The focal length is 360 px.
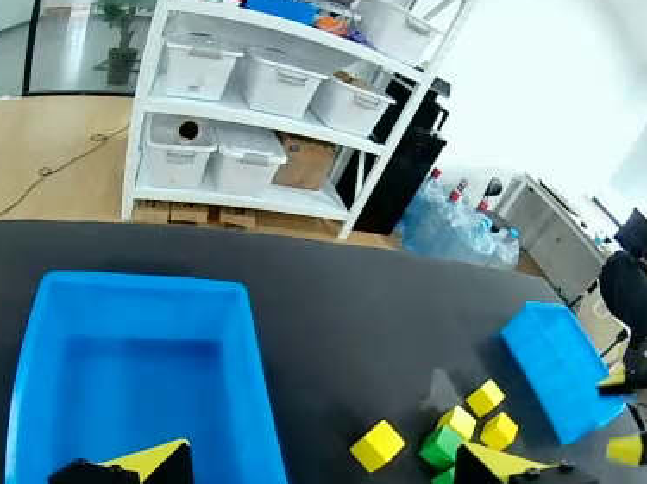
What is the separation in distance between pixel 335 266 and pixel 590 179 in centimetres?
336.0

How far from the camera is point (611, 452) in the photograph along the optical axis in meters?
0.210

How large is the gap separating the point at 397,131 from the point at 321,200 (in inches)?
20.36

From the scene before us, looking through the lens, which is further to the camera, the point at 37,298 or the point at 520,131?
the point at 520,131

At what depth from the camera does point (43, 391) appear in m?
0.186

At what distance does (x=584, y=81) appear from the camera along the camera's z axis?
2.048 metres

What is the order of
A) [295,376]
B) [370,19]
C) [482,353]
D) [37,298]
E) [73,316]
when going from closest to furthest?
[37,298] → [73,316] → [295,376] → [482,353] → [370,19]

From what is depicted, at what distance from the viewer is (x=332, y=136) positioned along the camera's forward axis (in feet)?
5.016

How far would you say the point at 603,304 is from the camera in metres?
1.308

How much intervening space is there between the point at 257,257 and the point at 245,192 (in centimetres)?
121.8

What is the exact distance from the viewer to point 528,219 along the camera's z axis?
2733 mm

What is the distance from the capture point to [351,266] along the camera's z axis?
49.9 cm

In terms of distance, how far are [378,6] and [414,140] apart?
0.714 metres

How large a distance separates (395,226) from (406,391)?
6.093ft

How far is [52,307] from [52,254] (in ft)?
0.402

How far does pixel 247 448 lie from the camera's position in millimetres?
222

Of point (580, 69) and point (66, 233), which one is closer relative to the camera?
point (66, 233)

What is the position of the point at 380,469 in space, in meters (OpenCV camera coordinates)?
(0.052, 0.200, 0.275)

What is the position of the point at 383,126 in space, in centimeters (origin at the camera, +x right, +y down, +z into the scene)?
(29.6, -58.7, 174.4)

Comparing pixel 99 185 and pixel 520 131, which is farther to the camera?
pixel 520 131

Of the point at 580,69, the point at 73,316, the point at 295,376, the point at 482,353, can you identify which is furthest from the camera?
the point at 580,69

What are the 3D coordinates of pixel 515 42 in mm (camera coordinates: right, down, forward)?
(1187, -1351, 1841)

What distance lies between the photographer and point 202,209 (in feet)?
5.373
